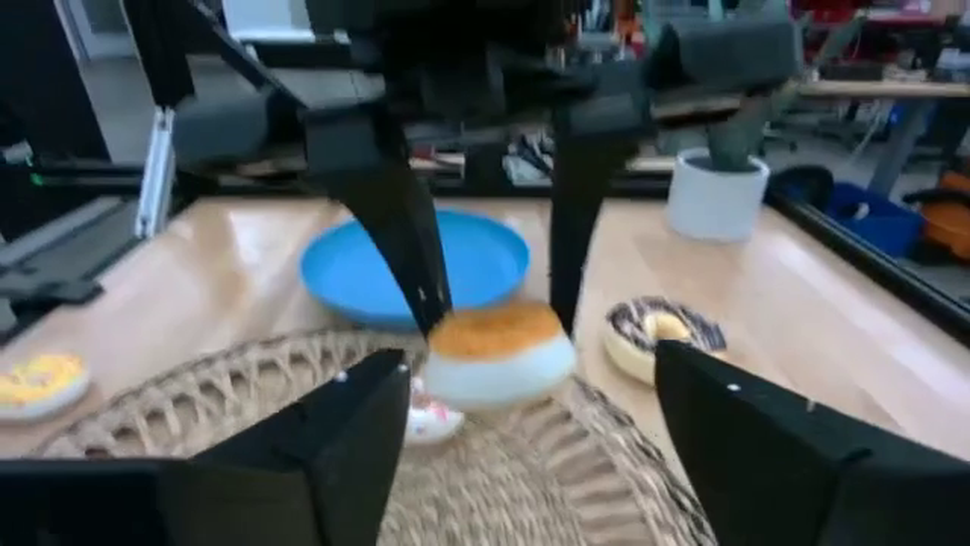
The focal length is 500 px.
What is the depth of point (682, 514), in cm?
24.2
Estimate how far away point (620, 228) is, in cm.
56.3
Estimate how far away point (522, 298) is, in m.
0.42
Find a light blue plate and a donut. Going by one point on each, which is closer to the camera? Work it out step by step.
Light blue plate: at (349, 279), depth ≈ 42.5 cm
Donut: at (647, 319), depth ≈ 34.9 cm
Compare the depths: 34.9 < 42.5
Answer: donut
